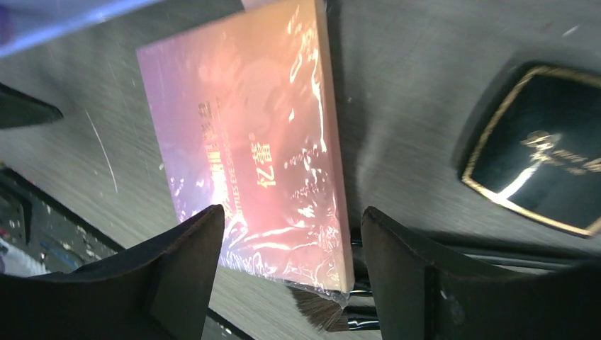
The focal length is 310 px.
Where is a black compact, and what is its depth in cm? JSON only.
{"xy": [533, 159], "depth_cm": 13.7}
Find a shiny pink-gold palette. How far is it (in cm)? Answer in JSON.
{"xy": [237, 76], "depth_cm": 18.4}
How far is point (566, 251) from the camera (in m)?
0.158
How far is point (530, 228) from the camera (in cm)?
16.2
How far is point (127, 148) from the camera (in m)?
0.274
